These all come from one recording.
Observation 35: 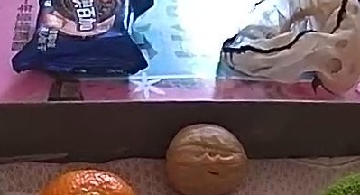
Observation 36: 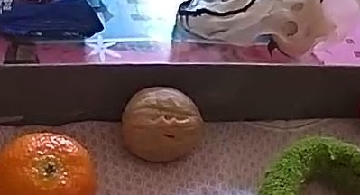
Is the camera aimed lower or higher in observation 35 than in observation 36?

higher

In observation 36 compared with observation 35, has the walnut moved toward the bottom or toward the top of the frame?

toward the top

